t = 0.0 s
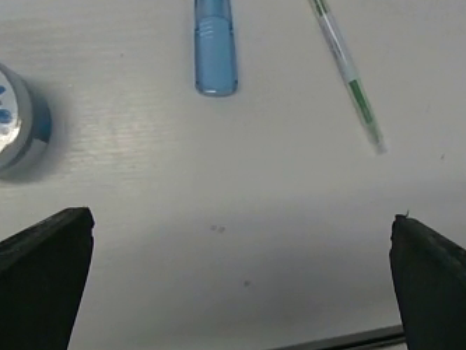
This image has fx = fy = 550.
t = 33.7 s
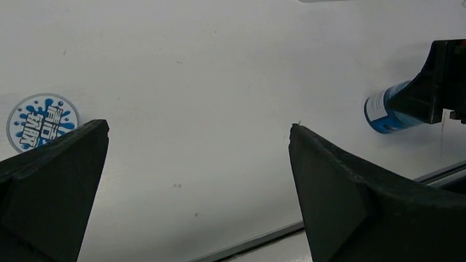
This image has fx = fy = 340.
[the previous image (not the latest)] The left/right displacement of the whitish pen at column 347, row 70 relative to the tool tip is 63 millimeters right.
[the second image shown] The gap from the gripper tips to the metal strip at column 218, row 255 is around 286 millimeters.
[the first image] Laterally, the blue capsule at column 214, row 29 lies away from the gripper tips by 24 millimeters left.
